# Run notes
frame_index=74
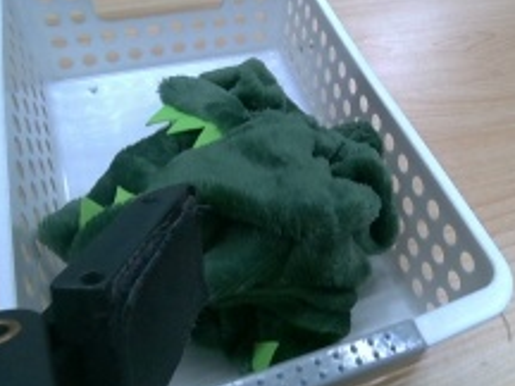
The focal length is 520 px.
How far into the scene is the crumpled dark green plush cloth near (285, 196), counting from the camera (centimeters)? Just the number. 18.3
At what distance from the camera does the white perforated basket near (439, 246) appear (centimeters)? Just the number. 22.1
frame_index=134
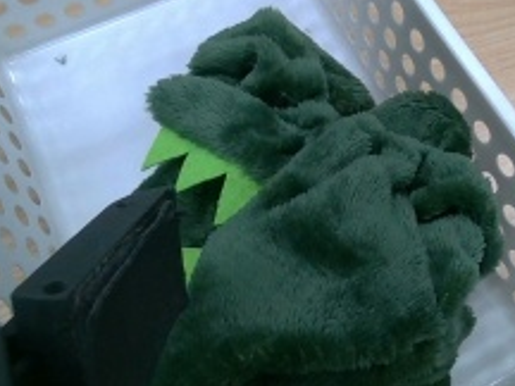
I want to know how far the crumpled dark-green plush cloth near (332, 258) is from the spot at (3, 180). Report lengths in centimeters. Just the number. 13.9
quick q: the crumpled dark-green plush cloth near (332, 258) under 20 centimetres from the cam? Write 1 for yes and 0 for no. 1
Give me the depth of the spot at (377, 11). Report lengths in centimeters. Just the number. 20.3
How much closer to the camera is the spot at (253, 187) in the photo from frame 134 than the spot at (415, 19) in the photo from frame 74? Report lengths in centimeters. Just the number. 25.9
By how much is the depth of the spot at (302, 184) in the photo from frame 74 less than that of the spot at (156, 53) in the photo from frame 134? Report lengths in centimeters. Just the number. 7.2
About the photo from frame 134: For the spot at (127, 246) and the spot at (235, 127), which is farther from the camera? spot at (235, 127)
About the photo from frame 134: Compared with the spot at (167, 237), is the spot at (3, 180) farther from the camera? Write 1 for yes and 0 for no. 1
